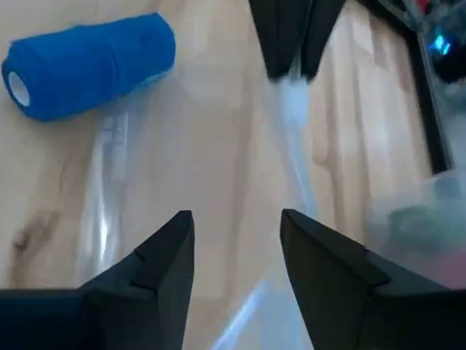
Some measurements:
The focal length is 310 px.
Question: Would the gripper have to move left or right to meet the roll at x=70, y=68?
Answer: left

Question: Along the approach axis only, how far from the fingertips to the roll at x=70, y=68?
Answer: 0.077 meters

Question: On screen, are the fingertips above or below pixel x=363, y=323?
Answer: above

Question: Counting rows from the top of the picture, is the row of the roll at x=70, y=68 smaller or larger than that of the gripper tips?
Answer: smaller

